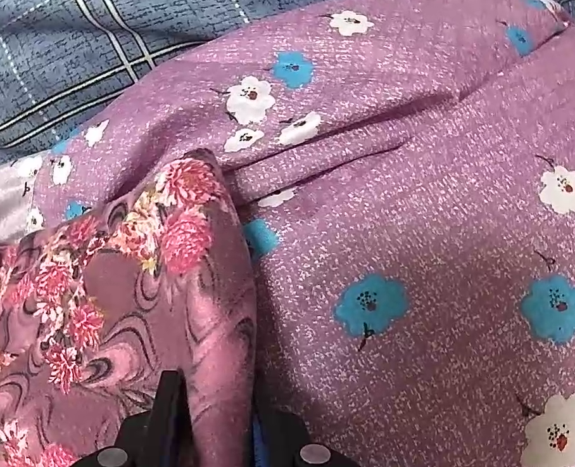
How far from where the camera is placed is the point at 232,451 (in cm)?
8.4

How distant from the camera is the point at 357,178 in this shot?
15.7 centimetres

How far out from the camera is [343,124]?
0.17 m

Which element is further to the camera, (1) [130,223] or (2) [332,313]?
(1) [130,223]

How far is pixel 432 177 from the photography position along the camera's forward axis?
0.485ft

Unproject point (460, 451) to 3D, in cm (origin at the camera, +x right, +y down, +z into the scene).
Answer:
(5.2, 5.8, 9.0)

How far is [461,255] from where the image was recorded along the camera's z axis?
127 millimetres

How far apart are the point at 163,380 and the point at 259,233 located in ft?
0.23

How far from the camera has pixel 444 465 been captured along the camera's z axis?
8.9 centimetres

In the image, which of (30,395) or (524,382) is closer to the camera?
(524,382)

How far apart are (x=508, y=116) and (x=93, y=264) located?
201 millimetres

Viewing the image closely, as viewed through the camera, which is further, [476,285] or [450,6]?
[450,6]

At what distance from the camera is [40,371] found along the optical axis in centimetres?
13.3

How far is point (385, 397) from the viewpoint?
0.10 m

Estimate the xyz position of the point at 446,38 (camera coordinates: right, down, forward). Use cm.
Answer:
(9.0, -10.5, 17.9)

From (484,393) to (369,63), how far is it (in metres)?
0.15

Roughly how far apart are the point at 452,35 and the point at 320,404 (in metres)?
0.19

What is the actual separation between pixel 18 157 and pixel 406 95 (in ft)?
0.85

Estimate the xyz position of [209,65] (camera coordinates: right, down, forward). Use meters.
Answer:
(-0.039, -0.094, 0.200)

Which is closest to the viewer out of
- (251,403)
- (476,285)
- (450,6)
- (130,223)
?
(251,403)

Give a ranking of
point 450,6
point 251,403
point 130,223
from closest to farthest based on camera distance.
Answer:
point 251,403, point 130,223, point 450,6

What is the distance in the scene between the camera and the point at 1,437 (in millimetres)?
114

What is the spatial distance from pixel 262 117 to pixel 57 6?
164mm
